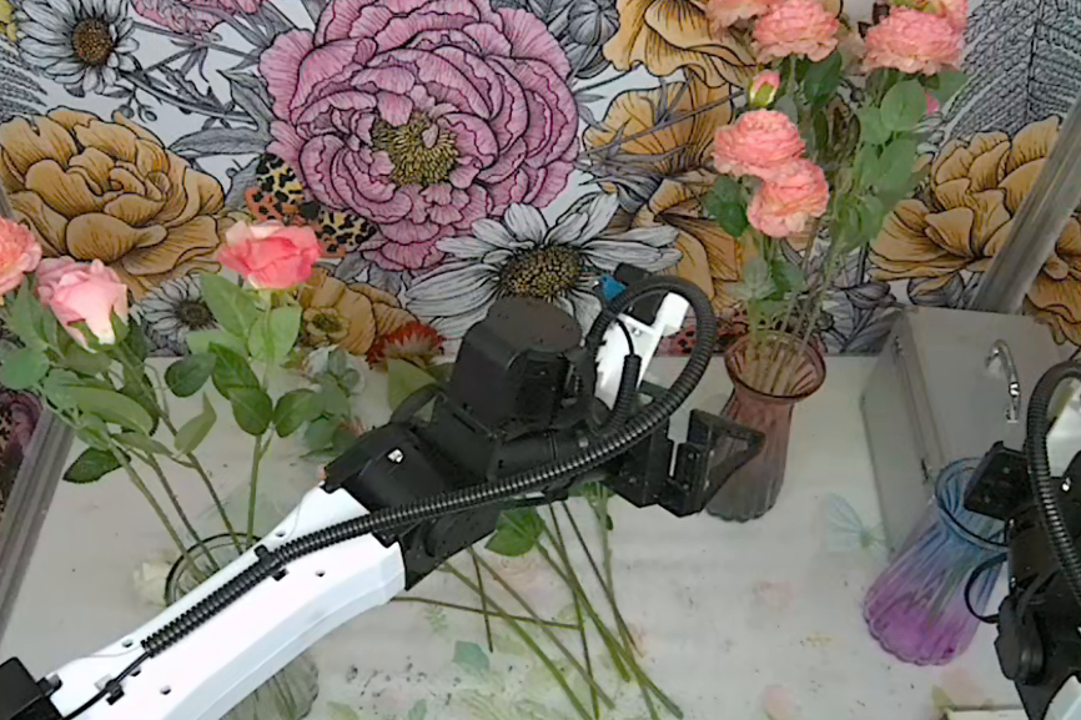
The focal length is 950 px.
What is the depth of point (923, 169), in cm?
106.6
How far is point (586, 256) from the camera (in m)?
1.153
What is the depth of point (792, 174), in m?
0.811
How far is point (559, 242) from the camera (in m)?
1.136
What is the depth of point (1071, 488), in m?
0.595
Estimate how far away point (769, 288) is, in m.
0.898
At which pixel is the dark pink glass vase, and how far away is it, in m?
(769, 369), 0.983 m
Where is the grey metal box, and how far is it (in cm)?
(940, 388), 100.1 cm
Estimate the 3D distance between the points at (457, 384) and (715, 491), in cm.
19.9
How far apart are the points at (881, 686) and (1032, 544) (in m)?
0.348
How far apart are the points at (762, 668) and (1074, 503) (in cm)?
42.4
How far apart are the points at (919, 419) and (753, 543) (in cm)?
21.8
